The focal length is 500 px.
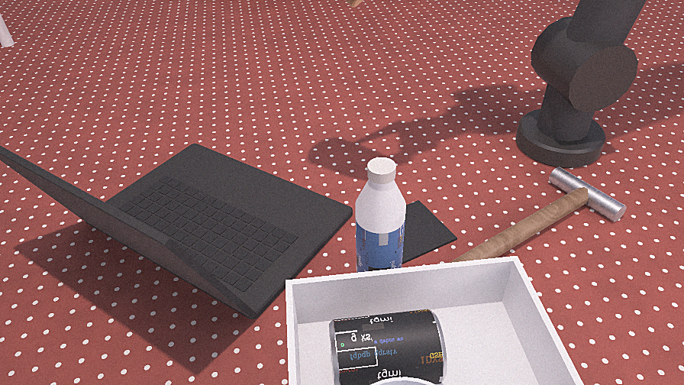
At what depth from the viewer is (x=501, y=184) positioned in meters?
0.775

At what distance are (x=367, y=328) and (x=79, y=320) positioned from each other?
360 mm

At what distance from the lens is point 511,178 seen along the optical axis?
78.5 cm

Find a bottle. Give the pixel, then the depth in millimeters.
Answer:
(379, 219), 538 millimeters

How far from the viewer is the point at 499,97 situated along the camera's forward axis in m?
0.978

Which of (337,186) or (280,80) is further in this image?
(280,80)

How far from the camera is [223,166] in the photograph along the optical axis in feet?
2.663

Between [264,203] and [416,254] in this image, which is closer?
[416,254]

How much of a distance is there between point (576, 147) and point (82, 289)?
74.0 centimetres

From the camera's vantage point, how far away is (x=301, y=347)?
56.2 centimetres

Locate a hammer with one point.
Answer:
[548, 215]

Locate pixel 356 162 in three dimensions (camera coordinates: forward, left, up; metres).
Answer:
(0.829, -0.025, 0.050)

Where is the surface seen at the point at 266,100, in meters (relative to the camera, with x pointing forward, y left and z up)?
(0.995, 0.150, 0.183)

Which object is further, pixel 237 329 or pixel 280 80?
pixel 280 80

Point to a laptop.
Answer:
(209, 221)

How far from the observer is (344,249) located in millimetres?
679

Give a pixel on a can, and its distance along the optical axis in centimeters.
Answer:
[388,347], 47.9 centimeters

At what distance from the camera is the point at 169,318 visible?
60.0 centimetres

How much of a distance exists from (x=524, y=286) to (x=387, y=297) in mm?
149

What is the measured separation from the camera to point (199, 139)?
89.5 centimetres

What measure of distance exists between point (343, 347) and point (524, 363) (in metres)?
0.208
